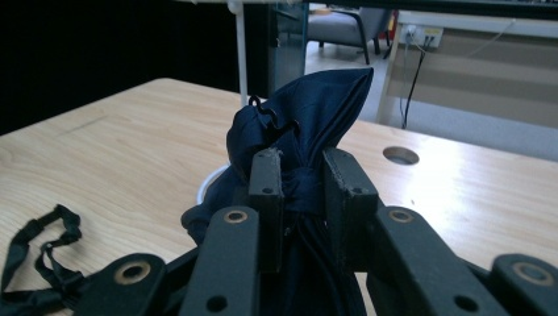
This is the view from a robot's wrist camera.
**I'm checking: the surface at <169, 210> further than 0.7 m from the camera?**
no

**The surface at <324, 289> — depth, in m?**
approx. 0.088 m

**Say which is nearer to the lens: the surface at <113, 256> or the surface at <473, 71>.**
the surface at <113, 256>

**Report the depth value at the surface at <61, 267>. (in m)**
approx. 0.227 m

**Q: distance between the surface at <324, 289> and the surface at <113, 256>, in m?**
approx. 0.241 m

